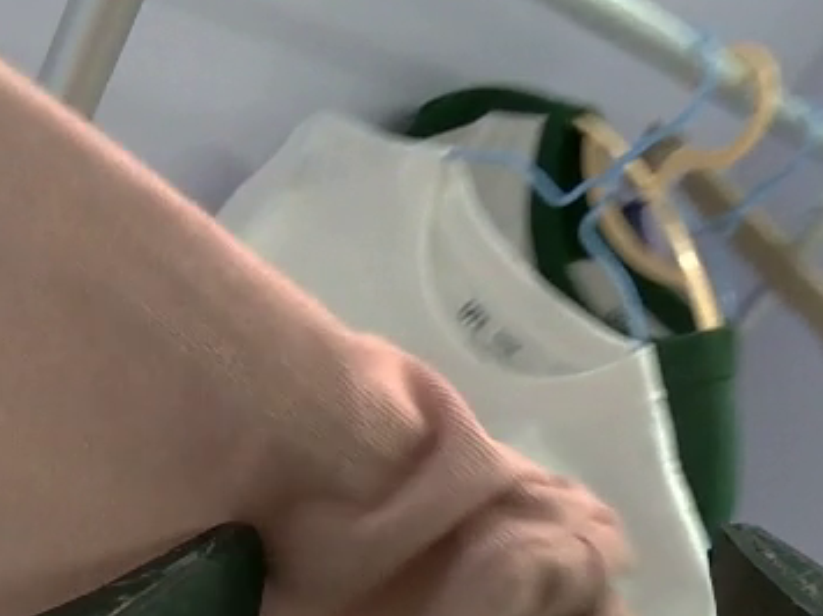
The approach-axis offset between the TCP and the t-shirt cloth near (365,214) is 37 centimeters.
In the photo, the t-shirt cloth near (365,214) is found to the left of the gripper.
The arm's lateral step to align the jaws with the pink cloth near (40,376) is 6 centimeters left.
